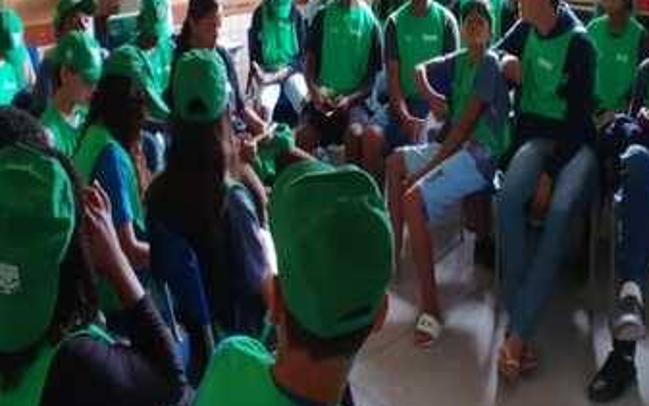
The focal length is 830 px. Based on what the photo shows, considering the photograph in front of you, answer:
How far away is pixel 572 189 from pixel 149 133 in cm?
156

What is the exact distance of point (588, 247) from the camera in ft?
11.3

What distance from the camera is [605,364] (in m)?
2.70

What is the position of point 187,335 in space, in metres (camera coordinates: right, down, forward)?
(-0.31, 0.30, 1.97)

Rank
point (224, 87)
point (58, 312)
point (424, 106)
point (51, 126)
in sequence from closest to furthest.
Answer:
point (58, 312), point (224, 87), point (51, 126), point (424, 106)

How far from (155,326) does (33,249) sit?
1.32 feet

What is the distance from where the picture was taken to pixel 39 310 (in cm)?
119

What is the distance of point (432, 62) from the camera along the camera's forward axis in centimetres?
378

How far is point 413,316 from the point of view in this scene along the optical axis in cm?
316

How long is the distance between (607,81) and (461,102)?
676 mm

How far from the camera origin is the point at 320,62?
4231 mm

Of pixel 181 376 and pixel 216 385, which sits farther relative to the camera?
pixel 181 376

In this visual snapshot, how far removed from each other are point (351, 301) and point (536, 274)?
1.92 m

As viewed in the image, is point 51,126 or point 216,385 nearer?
point 216,385

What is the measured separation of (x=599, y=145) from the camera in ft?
10.3

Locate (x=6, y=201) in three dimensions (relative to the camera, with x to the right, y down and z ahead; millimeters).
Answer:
(-441, -6, 1167)

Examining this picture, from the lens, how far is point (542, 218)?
2.99 m

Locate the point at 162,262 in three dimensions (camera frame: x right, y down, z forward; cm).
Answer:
(-37, 13, 195)

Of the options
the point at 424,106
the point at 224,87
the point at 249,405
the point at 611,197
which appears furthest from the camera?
the point at 424,106

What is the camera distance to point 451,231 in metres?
3.92

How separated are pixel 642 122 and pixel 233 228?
170 cm

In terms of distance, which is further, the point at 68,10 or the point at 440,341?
the point at 68,10

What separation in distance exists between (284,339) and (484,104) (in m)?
2.19
